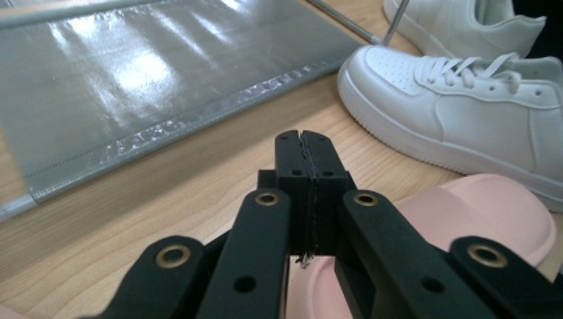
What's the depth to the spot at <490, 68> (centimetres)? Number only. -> 27.0
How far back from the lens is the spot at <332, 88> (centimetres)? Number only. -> 35.7
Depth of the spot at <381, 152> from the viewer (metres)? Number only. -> 0.304
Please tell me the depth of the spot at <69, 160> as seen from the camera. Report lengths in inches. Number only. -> 9.4
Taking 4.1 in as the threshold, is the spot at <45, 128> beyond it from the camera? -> yes
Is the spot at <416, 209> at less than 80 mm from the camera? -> no
